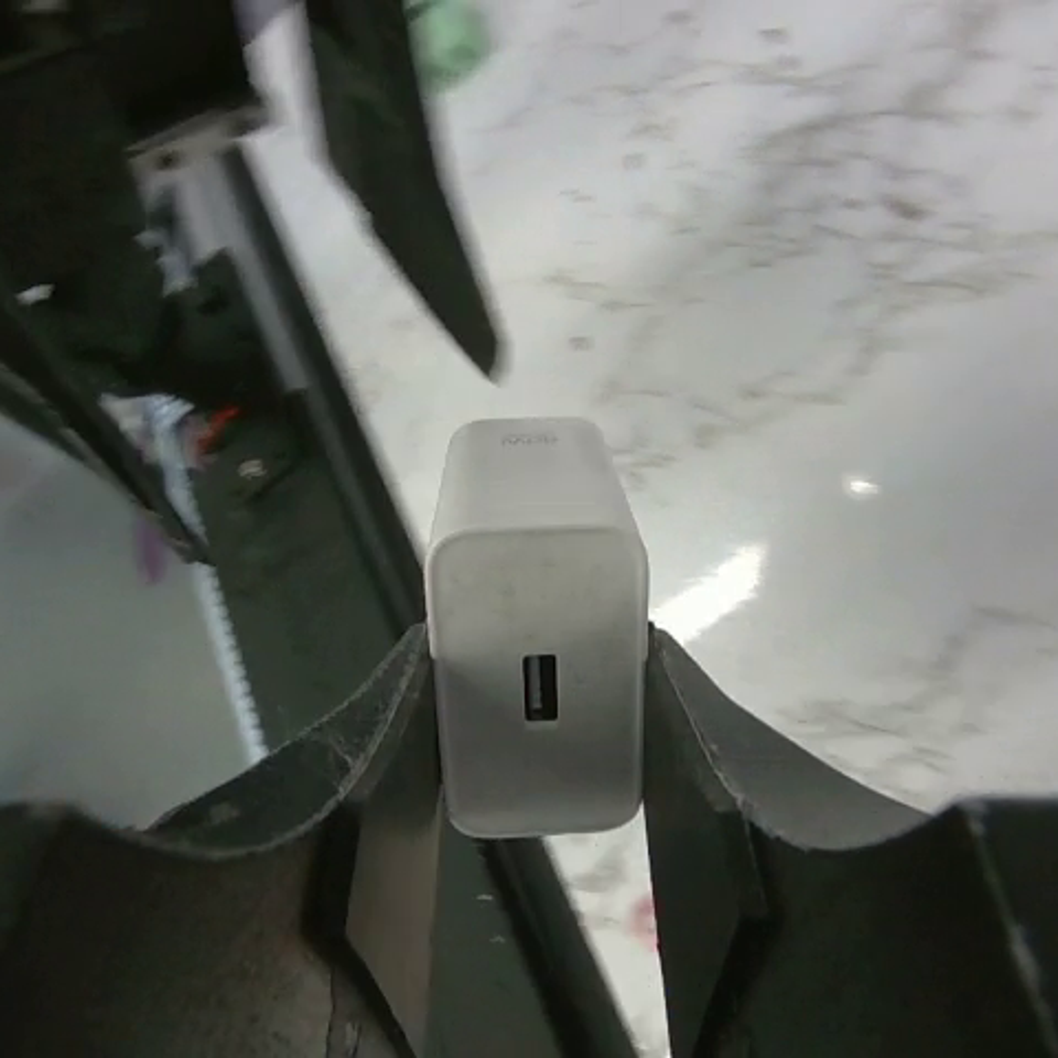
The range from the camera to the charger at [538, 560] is 12.2 cm.
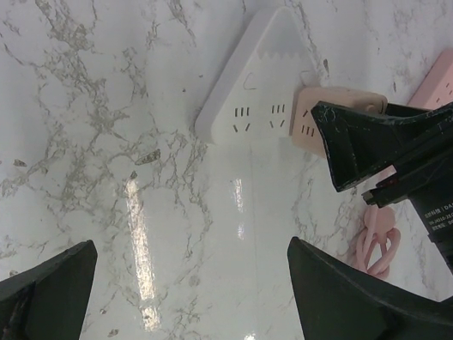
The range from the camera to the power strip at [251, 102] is 30.5 cm.
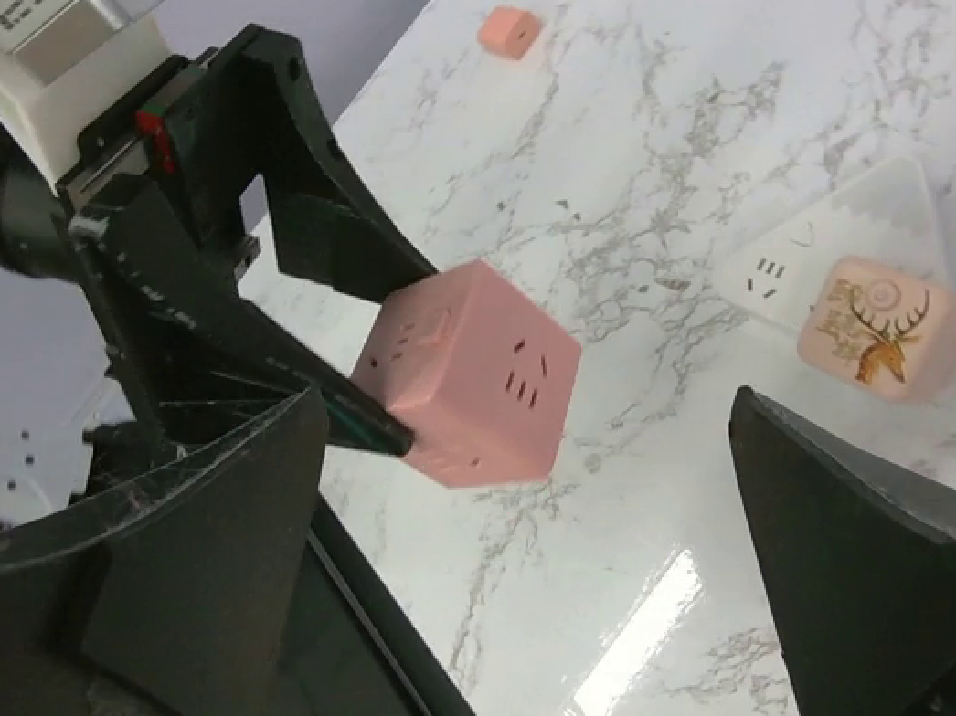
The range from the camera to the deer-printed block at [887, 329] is 32.3 cm.
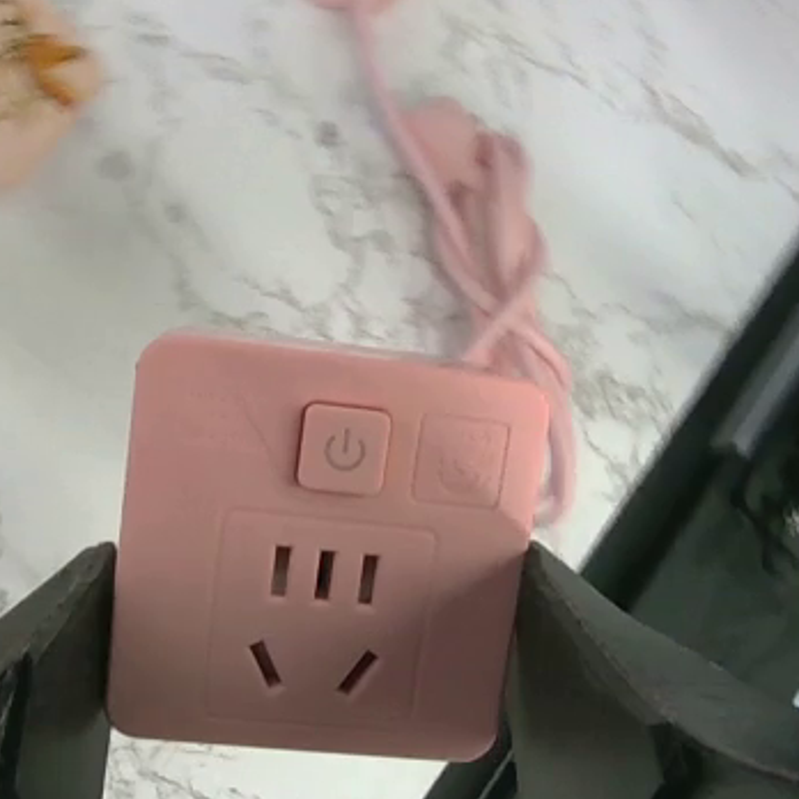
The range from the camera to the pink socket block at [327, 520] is 12.7 cm.
